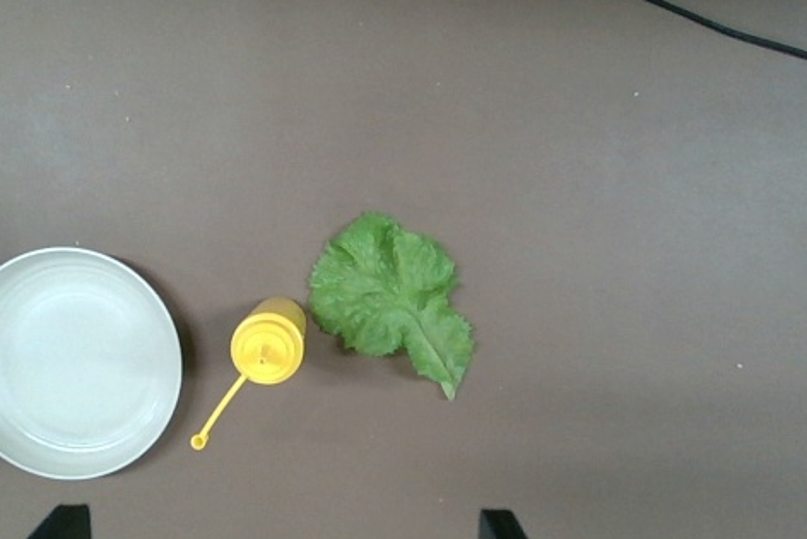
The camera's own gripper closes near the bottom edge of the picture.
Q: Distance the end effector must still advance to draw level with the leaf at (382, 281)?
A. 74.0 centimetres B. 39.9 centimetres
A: B. 39.9 centimetres
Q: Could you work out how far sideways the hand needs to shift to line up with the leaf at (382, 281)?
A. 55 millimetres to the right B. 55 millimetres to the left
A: A. 55 millimetres to the right
